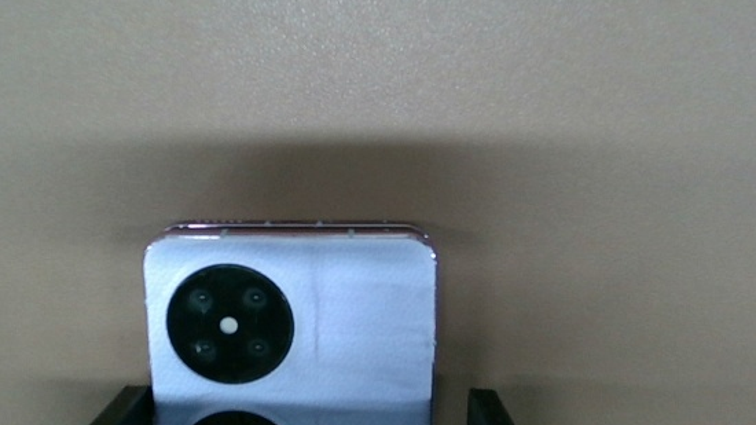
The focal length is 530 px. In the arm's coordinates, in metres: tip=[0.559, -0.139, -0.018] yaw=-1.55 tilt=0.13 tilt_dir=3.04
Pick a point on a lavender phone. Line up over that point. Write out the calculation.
Lavender phone: at (289, 373)
Where the gripper would land: (311, 400)
Gap right in the image ≈ -0.003 m
Gap up in the image ≈ 0.023 m
Image right, in the arm's axes = (cos(yaw), sin(yaw)) = (cos(-1.55), sin(-1.55)) = (0.021, -1.000)
Image up, in the arm's axes = (-sin(yaw), cos(yaw)) = (1.000, 0.021)
Move = gap right × image right + gap up × image up = -0.003 × (0.021, -1.000) + 0.023 × (1.000, 0.021) = (0.023, 0.003) m
Target = tip + move = (0.559, -0.139) + (0.023, 0.003) = (0.582, -0.136) m
Distance to move = √(0.023² + 0.003²) = 0.023 m
Lined up to begin with (within 0.02 m)? 0.023 ≥ 0.02, so no
